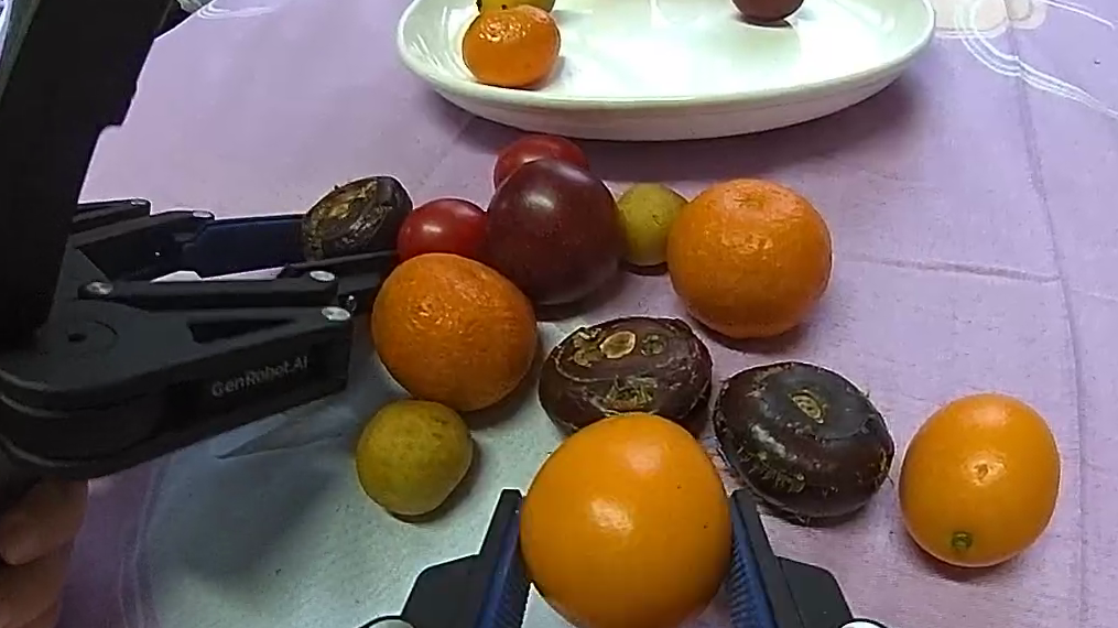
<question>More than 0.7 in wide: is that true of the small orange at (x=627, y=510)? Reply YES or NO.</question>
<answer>YES.</answer>
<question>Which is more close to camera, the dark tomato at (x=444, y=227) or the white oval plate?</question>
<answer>dark tomato</answer>
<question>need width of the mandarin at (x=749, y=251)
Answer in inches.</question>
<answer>1.7</answer>
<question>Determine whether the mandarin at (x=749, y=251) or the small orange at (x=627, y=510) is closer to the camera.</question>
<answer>small orange</answer>
